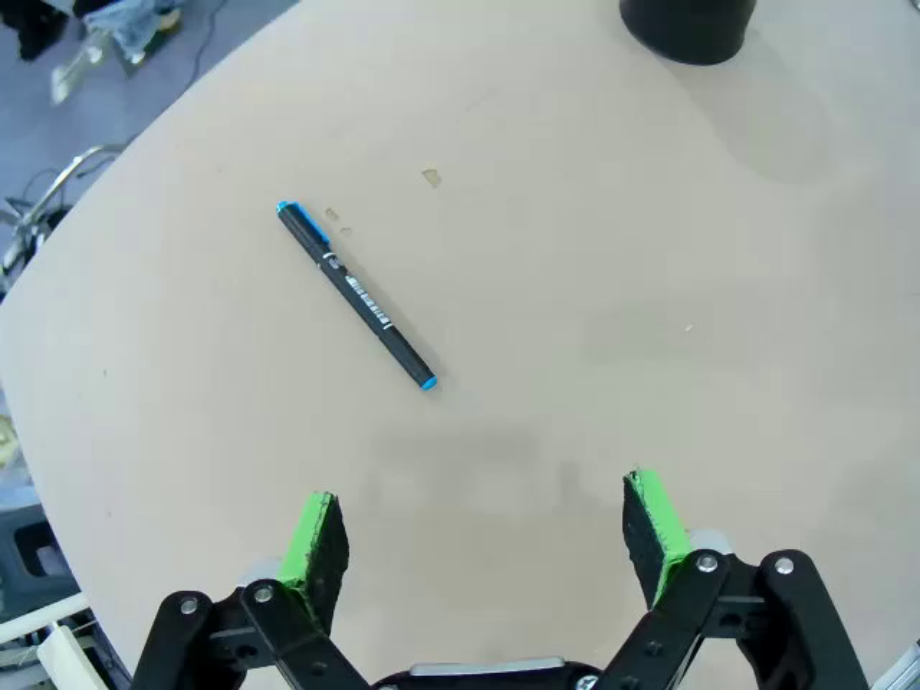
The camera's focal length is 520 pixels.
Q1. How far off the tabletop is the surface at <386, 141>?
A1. 0.0 cm

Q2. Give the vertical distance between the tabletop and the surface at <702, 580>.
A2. 15.0 cm

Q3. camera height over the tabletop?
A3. 24.7 cm

